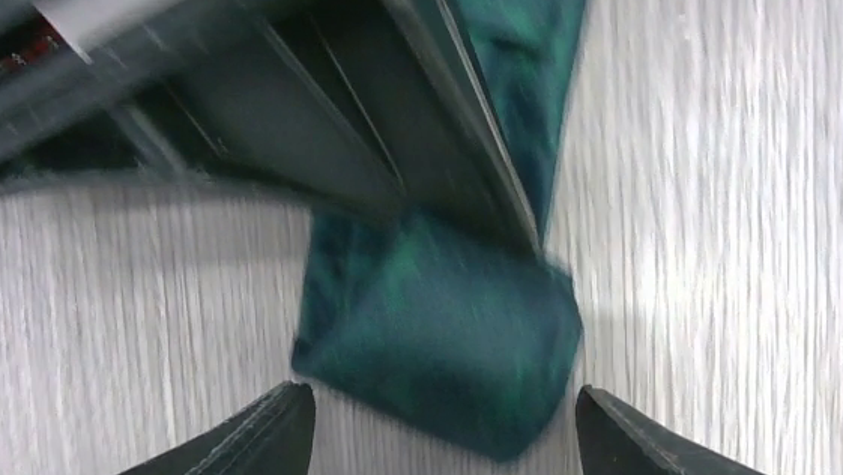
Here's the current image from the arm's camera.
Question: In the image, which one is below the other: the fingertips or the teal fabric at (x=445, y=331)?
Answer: The fingertips.

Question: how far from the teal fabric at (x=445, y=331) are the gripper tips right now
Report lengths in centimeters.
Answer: About 3.4 centimetres.

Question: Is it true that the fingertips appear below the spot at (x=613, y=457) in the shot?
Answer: No.

